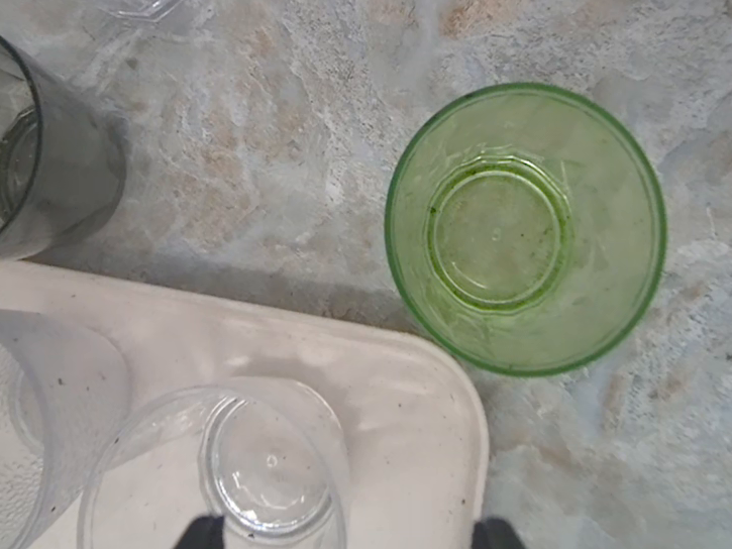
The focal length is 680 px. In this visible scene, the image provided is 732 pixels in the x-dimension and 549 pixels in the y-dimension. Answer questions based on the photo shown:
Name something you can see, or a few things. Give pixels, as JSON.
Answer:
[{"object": "clear glass", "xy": [271, 464]}]

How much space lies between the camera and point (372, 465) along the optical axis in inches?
10.45

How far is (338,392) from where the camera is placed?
0.266 m

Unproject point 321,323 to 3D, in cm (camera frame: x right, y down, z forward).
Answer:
(-1.7, 1.5, 25.7)

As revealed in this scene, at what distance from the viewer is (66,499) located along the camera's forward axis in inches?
8.13

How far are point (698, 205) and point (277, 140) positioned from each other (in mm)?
162

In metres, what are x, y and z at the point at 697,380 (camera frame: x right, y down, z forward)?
(0.119, 0.034, 0.257)

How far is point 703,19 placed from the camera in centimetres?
25.3

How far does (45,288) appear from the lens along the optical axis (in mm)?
276

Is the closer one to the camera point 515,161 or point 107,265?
point 515,161

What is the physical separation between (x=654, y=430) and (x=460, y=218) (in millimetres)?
99

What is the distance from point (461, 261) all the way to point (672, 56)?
0.360 feet

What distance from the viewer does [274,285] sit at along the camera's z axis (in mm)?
272

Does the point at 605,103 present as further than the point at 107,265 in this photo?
No

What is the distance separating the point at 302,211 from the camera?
270 millimetres

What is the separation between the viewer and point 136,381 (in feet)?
0.901
